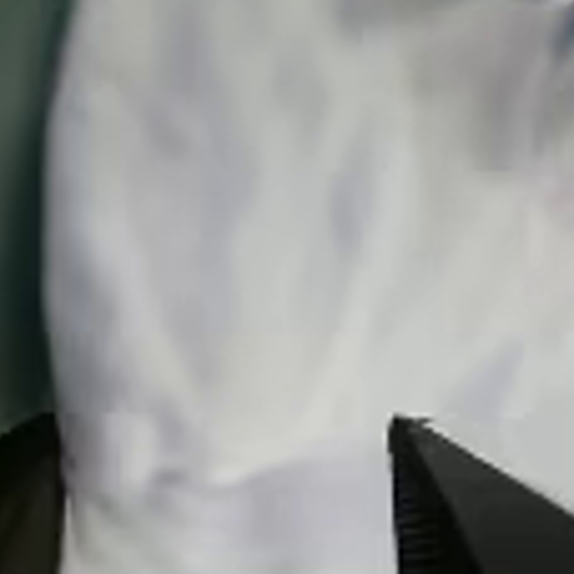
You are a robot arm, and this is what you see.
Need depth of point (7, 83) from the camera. ~144 millimeters
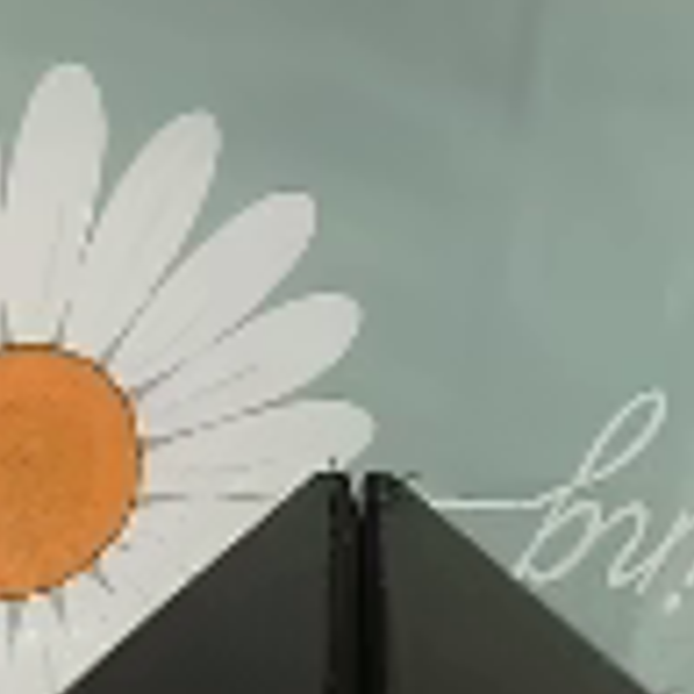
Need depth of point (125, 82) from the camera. ~254 millimeters
